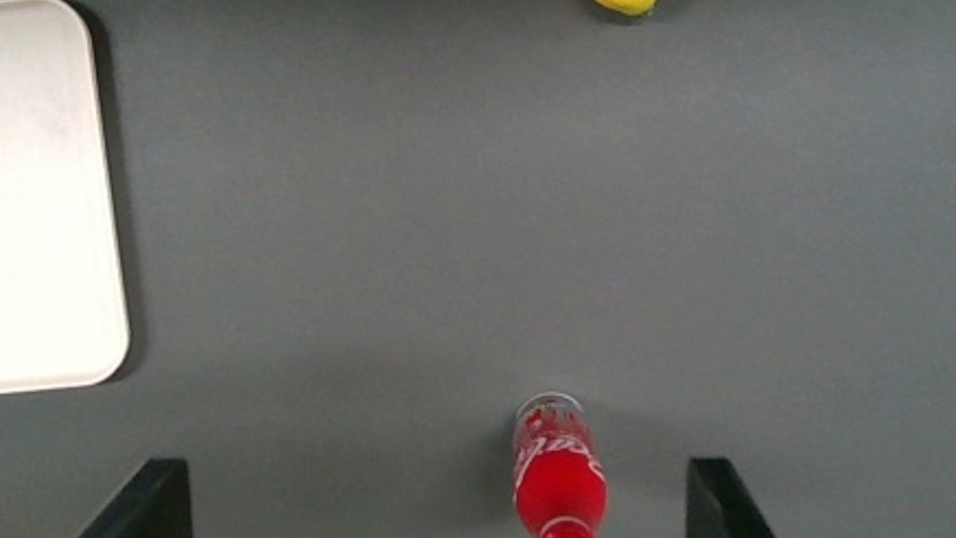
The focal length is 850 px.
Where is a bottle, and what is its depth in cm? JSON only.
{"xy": [556, 477], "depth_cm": 44.7}
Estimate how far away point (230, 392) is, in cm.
57.9
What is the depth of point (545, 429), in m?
0.510
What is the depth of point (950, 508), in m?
0.571
